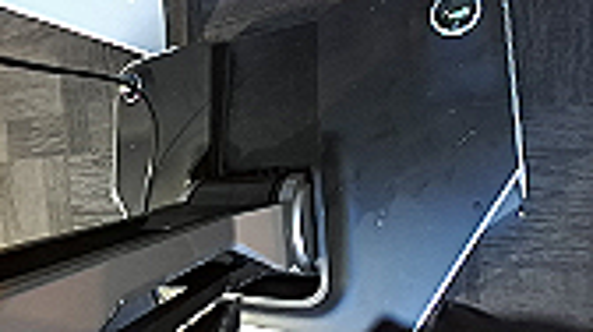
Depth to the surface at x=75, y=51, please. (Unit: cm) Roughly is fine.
Maybe 100cm.
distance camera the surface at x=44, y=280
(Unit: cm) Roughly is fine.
Somewhere near 15cm.
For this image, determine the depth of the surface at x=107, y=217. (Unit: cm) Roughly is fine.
It's 102cm away.
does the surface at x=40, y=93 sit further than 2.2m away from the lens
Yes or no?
no
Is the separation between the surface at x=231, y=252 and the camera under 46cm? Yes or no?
yes
